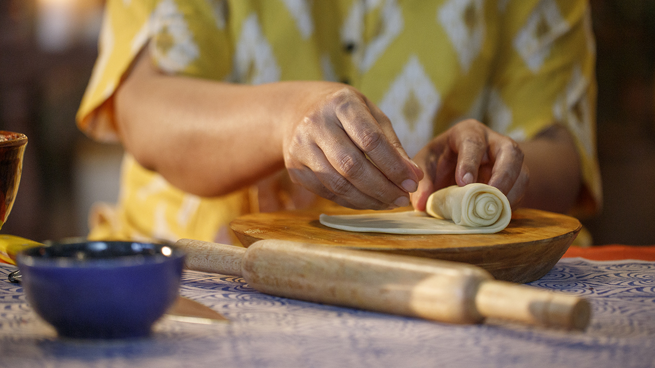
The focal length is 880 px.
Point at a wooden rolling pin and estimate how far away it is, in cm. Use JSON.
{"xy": [386, 282], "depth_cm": 63.7}
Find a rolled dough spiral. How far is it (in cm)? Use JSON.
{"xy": [471, 205], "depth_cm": 85.6}
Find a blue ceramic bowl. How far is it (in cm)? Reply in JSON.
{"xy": [101, 286], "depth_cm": 56.9}
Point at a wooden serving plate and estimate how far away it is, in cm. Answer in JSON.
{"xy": [478, 250], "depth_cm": 71.8}
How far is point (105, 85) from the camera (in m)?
1.267
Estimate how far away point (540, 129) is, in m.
1.275
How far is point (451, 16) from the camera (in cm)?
126.7
